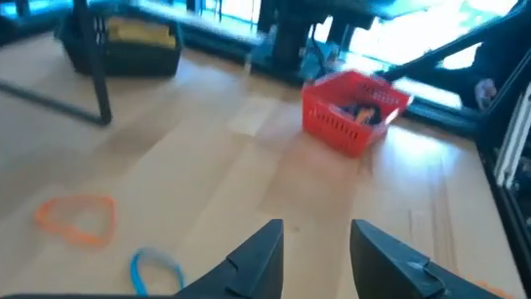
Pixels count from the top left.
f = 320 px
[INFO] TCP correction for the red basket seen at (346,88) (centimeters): 8.2 right, then 1.9 up
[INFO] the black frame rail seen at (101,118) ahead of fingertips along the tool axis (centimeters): 27.6
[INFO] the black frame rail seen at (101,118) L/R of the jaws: left
